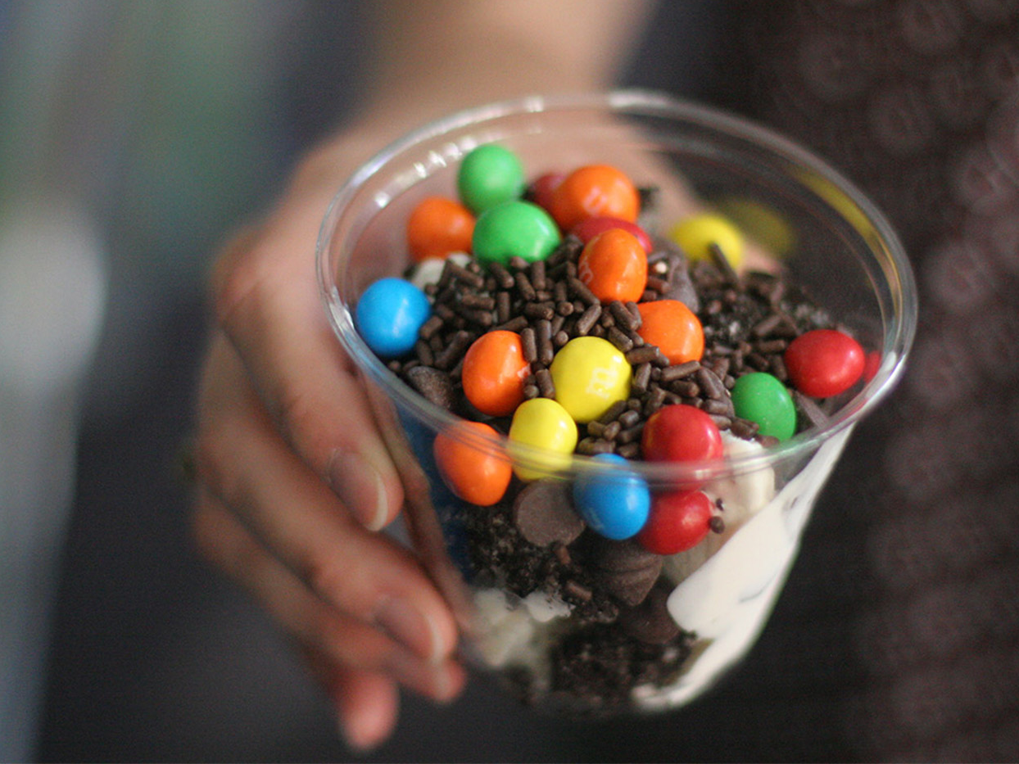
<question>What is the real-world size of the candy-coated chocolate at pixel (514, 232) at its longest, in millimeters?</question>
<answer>15 mm.</answer>
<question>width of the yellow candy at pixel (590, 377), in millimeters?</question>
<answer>13 mm.</answer>
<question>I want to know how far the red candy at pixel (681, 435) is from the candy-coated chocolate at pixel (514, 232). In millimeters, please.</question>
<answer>49 mm.</answer>
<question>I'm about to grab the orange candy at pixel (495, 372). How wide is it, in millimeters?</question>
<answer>13 mm.</answer>
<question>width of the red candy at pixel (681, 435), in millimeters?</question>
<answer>11 mm.</answer>
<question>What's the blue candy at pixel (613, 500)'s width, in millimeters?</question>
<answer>12 mm.</answer>
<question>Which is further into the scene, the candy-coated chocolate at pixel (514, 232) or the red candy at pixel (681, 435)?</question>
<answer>The candy-coated chocolate.</answer>
